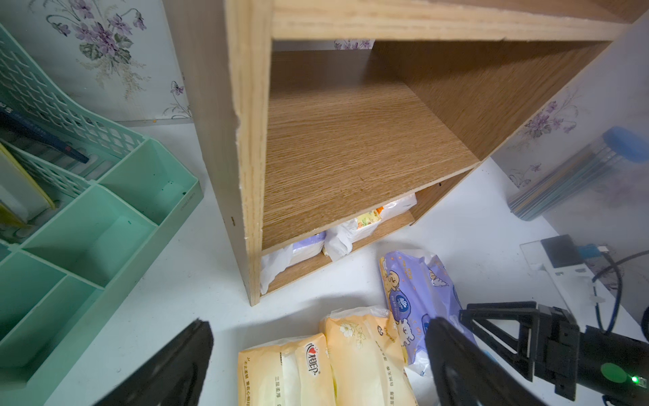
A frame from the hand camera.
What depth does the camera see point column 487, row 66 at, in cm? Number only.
26.5
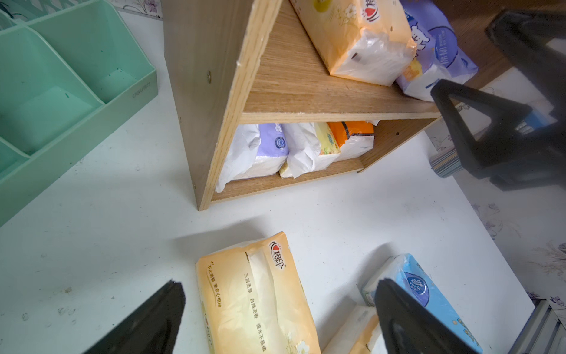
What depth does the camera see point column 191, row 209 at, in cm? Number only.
25.8
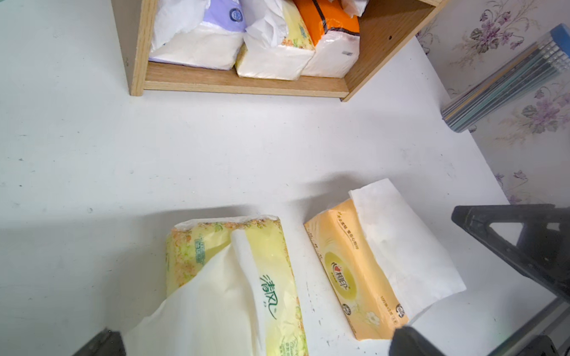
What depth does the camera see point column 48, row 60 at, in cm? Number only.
24.8
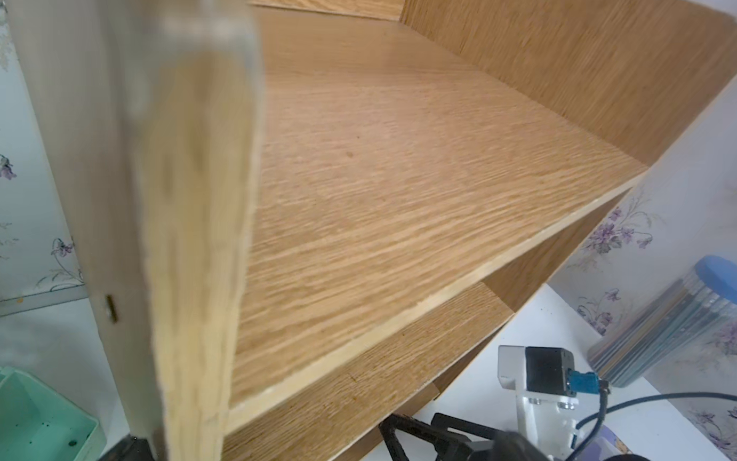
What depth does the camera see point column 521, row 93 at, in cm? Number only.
30.1
